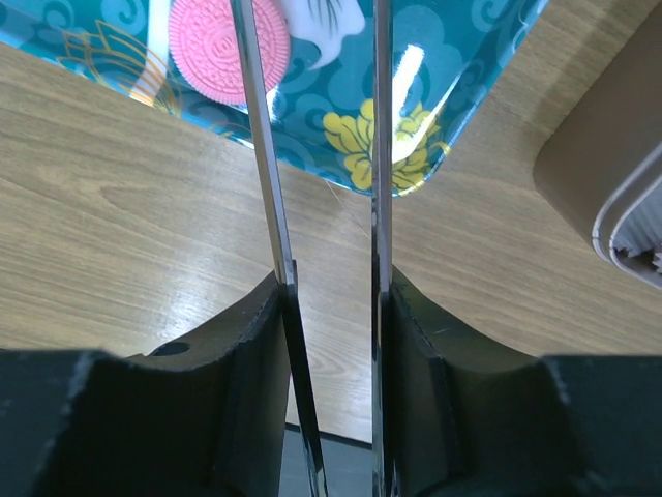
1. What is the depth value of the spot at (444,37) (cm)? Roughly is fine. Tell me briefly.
From the lens, the spot at (444,37) is about 15 cm away.
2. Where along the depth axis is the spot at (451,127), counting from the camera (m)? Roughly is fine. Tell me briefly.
The camera is separated from the spot at (451,127) by 0.16 m.
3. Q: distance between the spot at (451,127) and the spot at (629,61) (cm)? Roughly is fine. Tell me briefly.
Measured in 3D, the distance from the spot at (451,127) to the spot at (629,61) is 7 cm.
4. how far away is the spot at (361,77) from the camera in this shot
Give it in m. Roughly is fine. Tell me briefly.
Along the camera's viewing axis, the spot at (361,77) is 0.16 m out.
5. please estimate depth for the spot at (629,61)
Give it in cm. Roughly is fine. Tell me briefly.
The estimated depth of the spot at (629,61) from the camera is 16 cm.
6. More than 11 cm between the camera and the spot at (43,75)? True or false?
true
